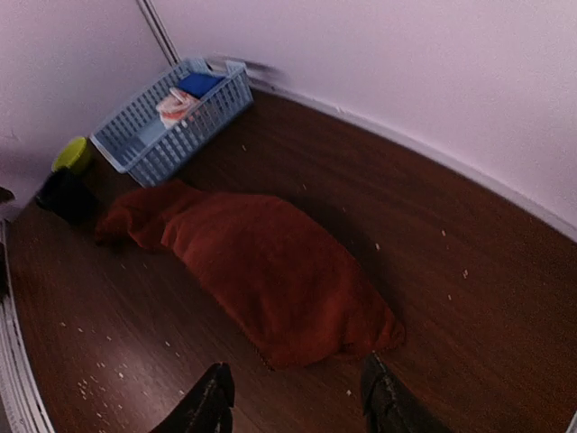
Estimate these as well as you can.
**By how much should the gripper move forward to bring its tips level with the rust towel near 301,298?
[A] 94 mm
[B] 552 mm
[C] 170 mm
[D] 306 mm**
C

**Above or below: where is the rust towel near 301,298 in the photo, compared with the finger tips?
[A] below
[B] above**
B

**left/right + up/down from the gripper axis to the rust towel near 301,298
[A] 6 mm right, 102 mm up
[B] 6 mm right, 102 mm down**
B

